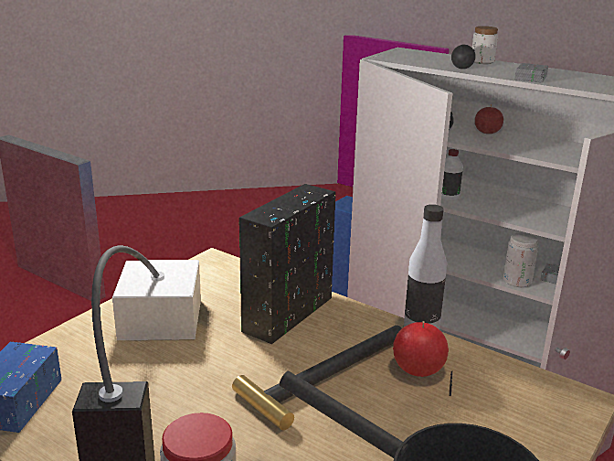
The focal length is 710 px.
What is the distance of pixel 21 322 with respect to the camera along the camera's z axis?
2612 millimetres

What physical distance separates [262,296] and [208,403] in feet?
0.640

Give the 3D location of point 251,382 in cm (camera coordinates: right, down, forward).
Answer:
(-8.0, 21.9, 102.1)

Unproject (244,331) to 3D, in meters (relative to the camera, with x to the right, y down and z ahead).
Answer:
(-0.104, 0.169, 1.182)

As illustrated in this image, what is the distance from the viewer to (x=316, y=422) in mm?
984

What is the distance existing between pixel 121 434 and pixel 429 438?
36.1 centimetres

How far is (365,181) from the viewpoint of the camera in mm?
2163

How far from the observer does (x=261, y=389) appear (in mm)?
1011

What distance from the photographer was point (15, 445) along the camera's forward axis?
0.930 meters

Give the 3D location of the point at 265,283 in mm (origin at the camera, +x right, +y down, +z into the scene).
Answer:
(-65, 83, 1115)

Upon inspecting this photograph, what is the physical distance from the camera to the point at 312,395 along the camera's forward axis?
2.808ft

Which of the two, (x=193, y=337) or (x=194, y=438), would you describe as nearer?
(x=194, y=438)

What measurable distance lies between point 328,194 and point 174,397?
0.413m

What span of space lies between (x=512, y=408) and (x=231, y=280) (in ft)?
1.880

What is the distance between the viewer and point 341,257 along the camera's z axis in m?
2.767

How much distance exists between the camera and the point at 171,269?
3.963 ft

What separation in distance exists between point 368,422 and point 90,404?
319 millimetres

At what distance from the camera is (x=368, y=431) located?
0.822 meters

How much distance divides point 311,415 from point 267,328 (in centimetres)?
19.5
